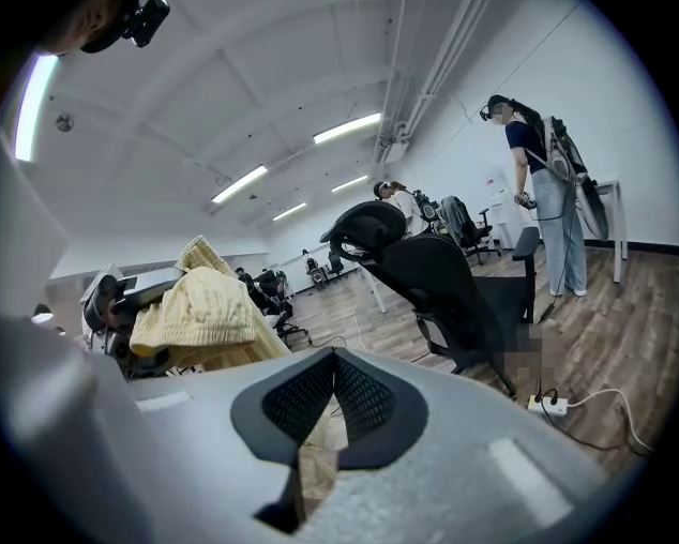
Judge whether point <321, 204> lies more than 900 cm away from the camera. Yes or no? no
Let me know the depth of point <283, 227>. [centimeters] 560.2 cm
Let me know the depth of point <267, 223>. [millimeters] 5688 mm
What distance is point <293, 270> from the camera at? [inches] 231.2 in
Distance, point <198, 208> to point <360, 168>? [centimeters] 501.4 cm
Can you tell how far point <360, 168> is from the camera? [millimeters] 4828 mm
